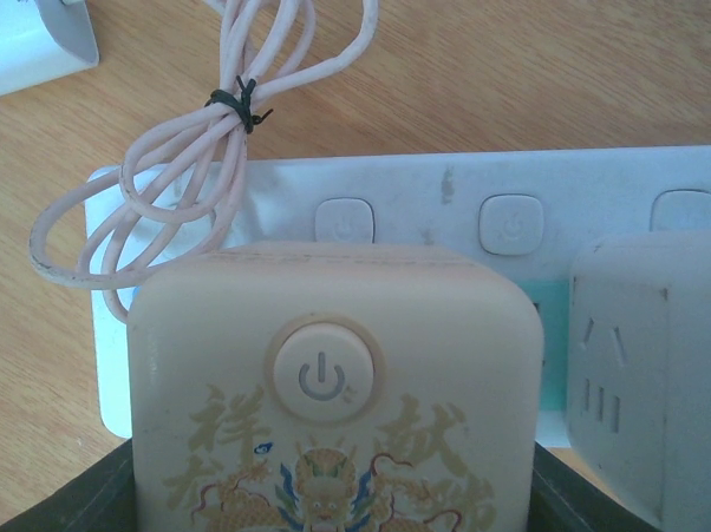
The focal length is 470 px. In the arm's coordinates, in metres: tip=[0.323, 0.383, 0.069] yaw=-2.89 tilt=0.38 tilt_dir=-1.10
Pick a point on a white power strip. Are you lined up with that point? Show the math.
White power strip: at (520, 211)
Going straight down, the gripper lands at: (332, 444)
Error right in the picture ≈ 0.044 m
Error up in the picture ≈ 0.050 m
Picture right, in the arm's axes = (cos(yaw), sin(yaw)) = (cos(-2.89), sin(-2.89)) = (-0.969, -0.249)
Picture up, in the arm's axes = (-sin(yaw), cos(yaw)) = (0.249, -0.969)
Move = error right × picture right + error up × picture up = 0.044 × (-0.969, -0.249) + 0.050 × (0.249, -0.969) = (-0.030, -0.059) m
Goal = tip + move = (0.323, 0.383) + (-0.030, -0.059) = (0.293, 0.324) m
Distance to move = √((-0.030)² + (-0.059)²) = 0.066 m
Lined up (within 0.02 m)? 0.066 ≥ 0.02, so no
